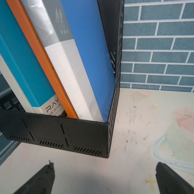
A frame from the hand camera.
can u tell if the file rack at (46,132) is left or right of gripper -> left
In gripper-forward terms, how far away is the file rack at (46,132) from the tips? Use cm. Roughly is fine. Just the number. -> 11
